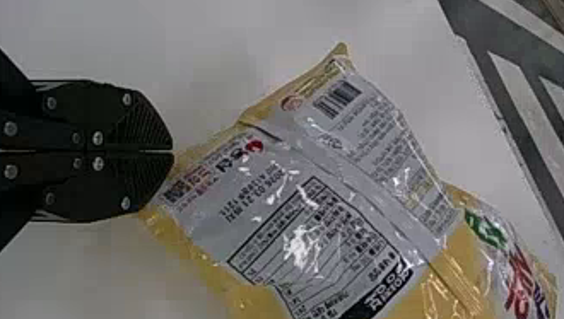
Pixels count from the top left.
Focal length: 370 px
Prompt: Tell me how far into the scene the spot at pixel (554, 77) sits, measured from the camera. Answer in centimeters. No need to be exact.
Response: That's 381 cm.

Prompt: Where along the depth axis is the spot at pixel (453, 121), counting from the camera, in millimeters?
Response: 439 mm from the camera.

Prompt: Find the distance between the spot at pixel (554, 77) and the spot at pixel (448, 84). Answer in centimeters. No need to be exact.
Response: I'd say 433 cm.

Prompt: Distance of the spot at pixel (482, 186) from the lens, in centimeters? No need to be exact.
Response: It's 40 cm away.

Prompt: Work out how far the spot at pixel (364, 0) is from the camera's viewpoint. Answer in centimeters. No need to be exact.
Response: The depth is 46 cm.

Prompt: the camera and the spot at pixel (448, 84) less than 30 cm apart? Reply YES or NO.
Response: NO.

